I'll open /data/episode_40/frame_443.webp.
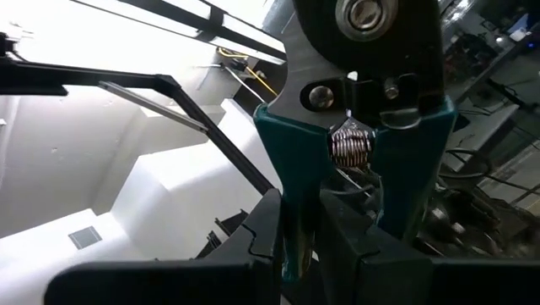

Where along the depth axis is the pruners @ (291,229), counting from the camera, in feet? 0.3 ft.
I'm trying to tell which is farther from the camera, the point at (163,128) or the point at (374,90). The point at (163,128).
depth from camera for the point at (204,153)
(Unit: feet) 12.3 ft.
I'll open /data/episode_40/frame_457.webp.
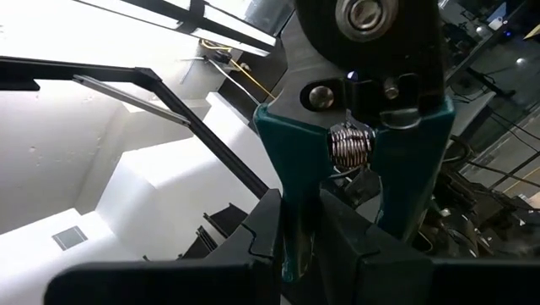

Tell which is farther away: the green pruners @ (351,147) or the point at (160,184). The point at (160,184).
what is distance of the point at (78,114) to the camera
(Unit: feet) 7.4 ft.
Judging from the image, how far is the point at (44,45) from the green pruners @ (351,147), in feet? 8.1 ft.
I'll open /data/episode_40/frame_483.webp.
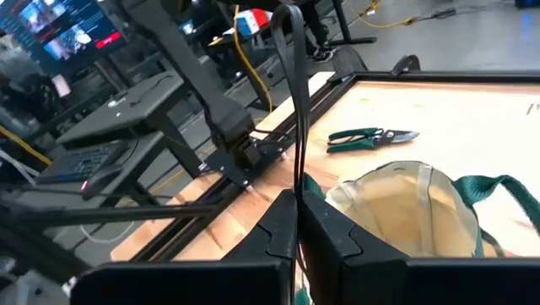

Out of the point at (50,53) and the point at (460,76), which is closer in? The point at (460,76).
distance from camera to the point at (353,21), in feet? 13.0 ft.
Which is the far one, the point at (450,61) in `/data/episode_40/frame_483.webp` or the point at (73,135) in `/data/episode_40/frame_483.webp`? The point at (450,61) in `/data/episode_40/frame_483.webp`.
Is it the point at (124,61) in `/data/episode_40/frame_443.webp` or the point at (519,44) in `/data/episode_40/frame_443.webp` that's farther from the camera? The point at (519,44) in `/data/episode_40/frame_443.webp`.
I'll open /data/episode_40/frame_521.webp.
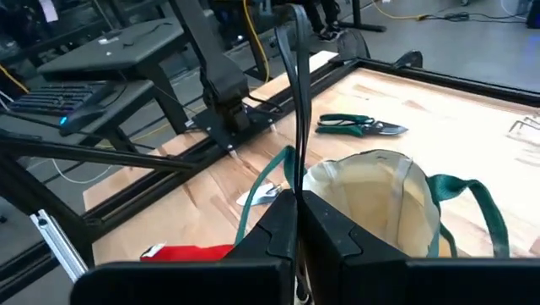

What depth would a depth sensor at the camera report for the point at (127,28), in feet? 4.2 ft.
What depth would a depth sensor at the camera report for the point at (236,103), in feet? 1.9 ft.
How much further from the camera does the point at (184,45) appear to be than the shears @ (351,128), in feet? 1.7 ft.
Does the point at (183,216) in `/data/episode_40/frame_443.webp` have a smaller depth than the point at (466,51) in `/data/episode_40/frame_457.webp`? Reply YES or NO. YES.
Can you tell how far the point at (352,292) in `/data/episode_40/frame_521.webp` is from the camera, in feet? 0.2 ft.
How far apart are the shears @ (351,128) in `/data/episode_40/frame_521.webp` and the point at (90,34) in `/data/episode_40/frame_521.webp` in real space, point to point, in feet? 12.5 ft.
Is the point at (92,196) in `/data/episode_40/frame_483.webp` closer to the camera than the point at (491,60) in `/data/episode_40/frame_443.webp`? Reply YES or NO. YES.
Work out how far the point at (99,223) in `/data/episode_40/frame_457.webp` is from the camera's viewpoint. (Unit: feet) 9.6 ft.
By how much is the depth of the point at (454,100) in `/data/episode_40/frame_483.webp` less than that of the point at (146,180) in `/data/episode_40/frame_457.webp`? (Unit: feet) 8.1 ft.
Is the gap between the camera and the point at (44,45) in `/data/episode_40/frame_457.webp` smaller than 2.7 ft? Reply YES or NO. NO.
